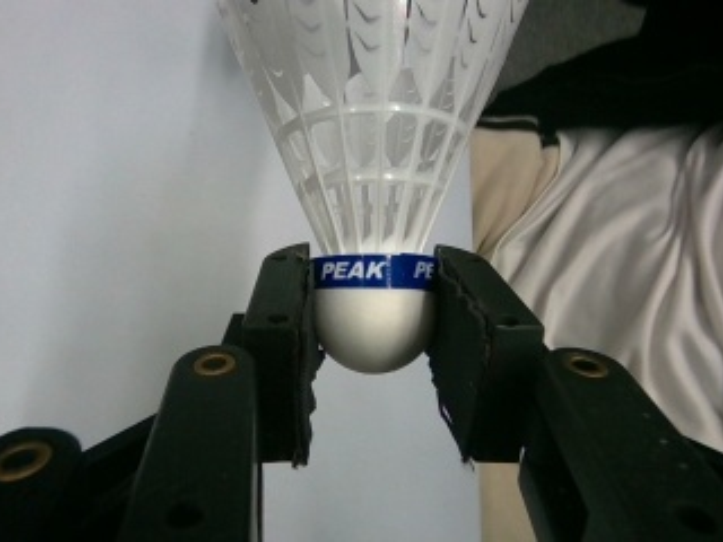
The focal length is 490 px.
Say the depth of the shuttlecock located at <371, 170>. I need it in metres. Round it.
0.08

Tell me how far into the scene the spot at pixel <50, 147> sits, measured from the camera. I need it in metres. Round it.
0.31

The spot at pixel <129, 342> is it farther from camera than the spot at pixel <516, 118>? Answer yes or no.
No.

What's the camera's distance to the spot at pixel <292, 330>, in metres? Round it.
0.07

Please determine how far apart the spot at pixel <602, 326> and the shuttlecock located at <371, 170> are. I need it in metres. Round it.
0.30

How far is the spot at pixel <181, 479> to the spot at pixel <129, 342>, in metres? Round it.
0.26

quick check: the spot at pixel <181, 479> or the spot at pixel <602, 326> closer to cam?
spot at pixel <181, 479>

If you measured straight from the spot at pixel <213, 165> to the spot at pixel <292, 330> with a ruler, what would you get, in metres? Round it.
0.27

